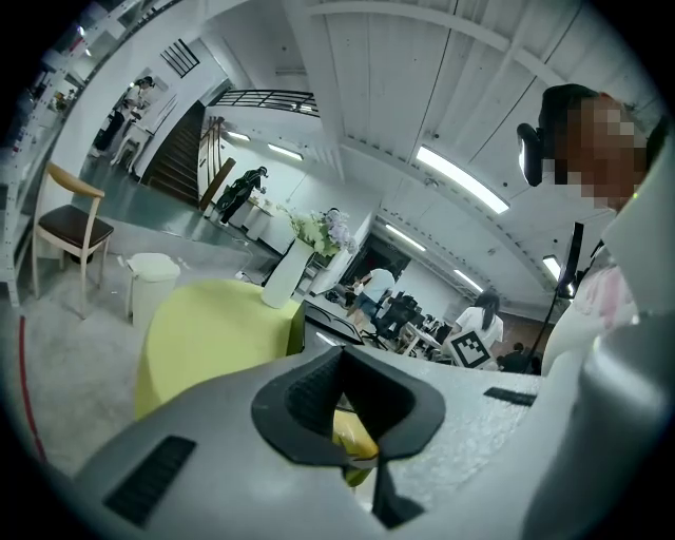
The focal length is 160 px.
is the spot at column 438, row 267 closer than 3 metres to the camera no
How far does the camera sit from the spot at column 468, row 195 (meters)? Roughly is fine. 1.9 metres
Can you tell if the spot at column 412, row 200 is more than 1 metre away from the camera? yes
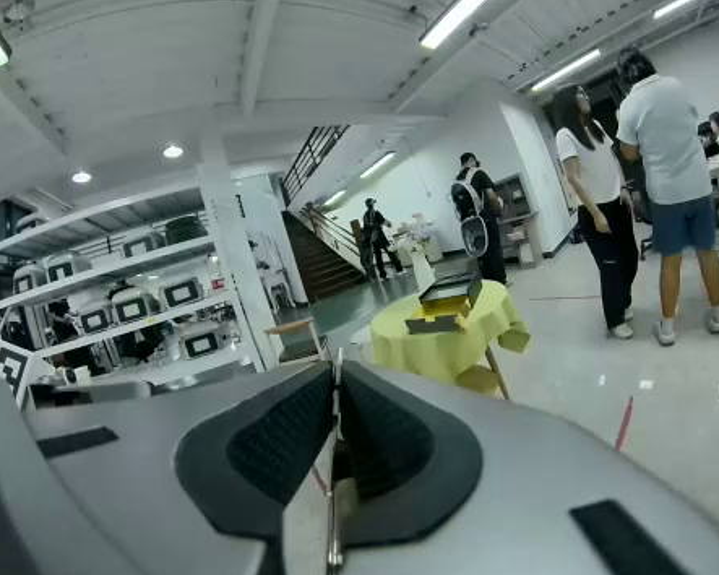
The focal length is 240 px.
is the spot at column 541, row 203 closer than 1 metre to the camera no
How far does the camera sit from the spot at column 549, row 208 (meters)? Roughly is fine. 3.2 metres
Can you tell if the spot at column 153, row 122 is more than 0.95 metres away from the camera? yes
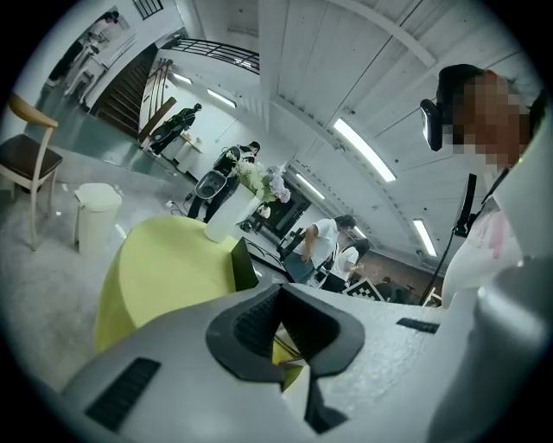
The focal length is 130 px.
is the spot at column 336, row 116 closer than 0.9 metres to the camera no
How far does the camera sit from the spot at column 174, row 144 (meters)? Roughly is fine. 2.8 metres
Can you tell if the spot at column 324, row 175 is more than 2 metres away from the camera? yes
